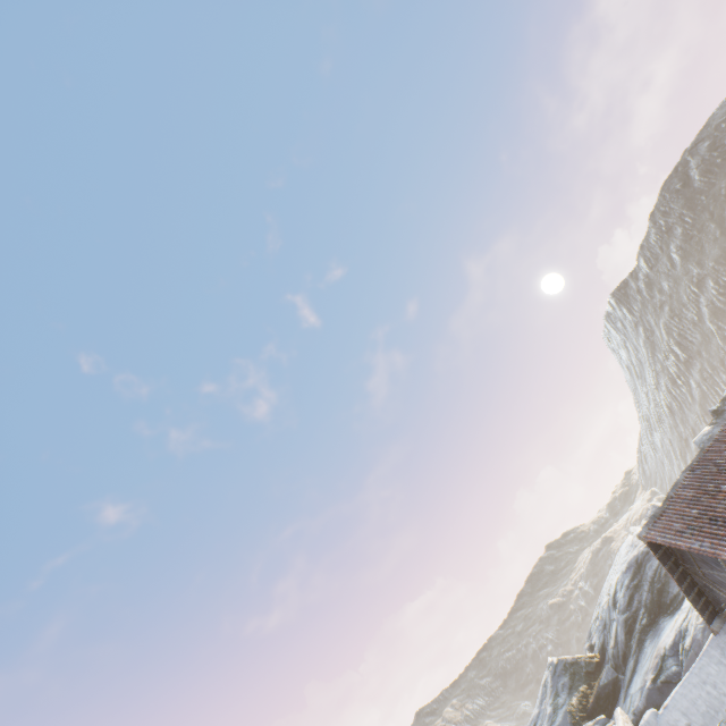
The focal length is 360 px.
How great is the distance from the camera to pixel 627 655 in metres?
23.5

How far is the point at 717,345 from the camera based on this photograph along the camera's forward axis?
77.2 meters

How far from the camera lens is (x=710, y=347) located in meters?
79.2

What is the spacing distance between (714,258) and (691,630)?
92.7 metres

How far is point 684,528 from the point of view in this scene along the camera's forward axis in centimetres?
1219

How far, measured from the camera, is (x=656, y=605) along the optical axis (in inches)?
927

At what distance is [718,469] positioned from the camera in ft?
43.6

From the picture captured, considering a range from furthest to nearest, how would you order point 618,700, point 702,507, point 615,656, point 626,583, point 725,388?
point 725,388, point 626,583, point 615,656, point 618,700, point 702,507

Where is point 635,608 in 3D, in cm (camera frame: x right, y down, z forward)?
(1838, 1654, 2445)

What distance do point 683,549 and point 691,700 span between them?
506 centimetres

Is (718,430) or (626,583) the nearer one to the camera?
(718,430)

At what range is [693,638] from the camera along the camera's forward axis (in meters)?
15.7

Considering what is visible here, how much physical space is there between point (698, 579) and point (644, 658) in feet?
46.8

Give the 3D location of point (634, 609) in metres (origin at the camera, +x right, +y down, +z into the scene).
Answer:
(18.30, 16.62, 24.45)

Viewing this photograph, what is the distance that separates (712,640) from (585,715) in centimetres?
1575

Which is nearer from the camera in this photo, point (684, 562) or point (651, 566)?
point (684, 562)

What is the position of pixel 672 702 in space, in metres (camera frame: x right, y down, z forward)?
(10.70, 11.76, 12.56)

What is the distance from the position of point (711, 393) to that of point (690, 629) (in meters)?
87.2

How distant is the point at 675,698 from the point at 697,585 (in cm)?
382

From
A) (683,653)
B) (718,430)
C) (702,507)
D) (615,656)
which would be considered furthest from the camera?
(615,656)

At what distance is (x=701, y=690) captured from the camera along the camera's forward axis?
12492mm

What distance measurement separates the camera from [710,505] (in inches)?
482

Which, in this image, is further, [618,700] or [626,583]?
[626,583]
